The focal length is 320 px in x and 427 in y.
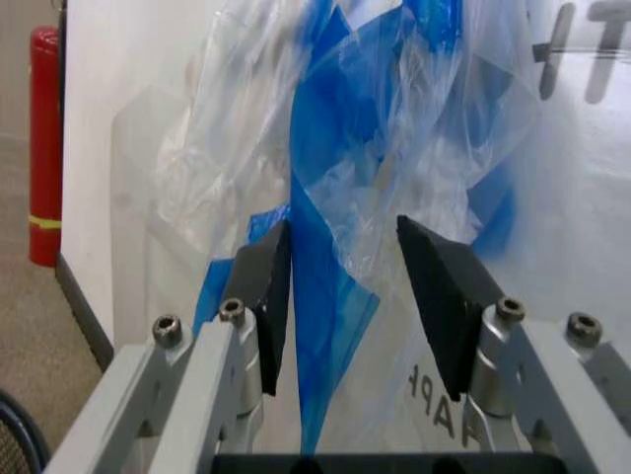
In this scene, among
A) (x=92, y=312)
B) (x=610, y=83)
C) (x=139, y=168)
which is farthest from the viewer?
(x=92, y=312)

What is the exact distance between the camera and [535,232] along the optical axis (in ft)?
0.555

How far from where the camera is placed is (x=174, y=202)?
409 mm

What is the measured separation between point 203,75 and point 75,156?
511 millimetres

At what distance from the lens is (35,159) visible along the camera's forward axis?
0.772m

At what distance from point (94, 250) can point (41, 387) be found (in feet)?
0.645

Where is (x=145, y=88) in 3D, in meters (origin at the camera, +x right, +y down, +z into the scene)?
(-0.241, -0.162, 0.458)

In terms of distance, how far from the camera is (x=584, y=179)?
0.158 m

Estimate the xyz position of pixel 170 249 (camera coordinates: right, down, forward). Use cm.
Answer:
(-18.8, 1.1, 42.1)

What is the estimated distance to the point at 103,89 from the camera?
1.851ft

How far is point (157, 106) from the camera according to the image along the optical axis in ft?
1.440

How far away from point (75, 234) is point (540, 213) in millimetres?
835

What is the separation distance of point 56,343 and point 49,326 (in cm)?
5.3

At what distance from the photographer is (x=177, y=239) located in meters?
0.405

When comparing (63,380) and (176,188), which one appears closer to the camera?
(176,188)

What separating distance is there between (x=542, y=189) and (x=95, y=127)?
697 millimetres

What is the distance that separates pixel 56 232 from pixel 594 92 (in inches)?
39.35

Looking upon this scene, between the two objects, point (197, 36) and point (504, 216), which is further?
point (197, 36)

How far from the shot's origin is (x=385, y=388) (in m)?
0.224

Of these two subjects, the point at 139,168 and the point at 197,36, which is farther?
the point at 139,168

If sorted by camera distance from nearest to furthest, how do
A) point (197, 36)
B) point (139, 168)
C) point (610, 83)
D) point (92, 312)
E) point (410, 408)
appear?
1. point (610, 83)
2. point (410, 408)
3. point (197, 36)
4. point (139, 168)
5. point (92, 312)

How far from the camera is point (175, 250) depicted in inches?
16.24

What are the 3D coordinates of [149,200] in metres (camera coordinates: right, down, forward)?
(-0.234, -0.040, 0.457)
